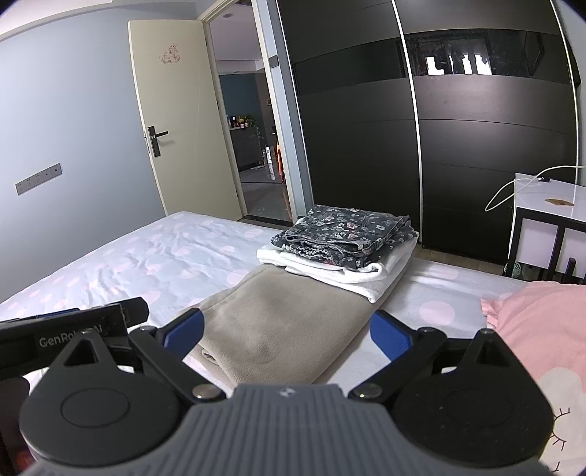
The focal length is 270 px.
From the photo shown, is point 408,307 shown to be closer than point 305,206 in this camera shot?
Yes

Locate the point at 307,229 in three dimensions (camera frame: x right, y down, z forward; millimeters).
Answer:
(51, -37, 686)

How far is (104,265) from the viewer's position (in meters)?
1.025

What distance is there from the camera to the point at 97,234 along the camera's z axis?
5.776 ft

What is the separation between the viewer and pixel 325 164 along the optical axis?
1885 millimetres

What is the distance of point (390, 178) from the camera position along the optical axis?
1590mm

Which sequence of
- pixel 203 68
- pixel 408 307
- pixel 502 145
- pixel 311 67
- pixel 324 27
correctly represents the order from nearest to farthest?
pixel 408 307, pixel 502 145, pixel 324 27, pixel 311 67, pixel 203 68

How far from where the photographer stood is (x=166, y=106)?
1.877 m

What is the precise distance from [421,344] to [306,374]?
387 mm

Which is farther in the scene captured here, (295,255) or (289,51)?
(289,51)

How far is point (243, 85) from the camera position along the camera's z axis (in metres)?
4.217

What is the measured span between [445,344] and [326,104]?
1.846m

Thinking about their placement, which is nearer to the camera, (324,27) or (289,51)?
(324,27)

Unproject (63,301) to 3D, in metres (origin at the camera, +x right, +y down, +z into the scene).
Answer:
(-0.871, 0.227, 0.770)

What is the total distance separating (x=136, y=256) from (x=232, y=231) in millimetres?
445

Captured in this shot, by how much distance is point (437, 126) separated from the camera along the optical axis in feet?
4.053

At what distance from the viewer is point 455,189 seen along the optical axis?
4.342ft

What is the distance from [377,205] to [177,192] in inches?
61.57

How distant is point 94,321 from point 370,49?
1760 mm

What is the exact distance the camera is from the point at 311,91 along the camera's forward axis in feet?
5.442

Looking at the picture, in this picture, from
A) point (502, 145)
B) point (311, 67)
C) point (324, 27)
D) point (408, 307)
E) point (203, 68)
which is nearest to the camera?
point (408, 307)

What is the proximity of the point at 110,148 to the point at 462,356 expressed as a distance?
2.310 metres

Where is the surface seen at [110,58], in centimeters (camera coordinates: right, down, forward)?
(-142.4, -149.7, 144.3)
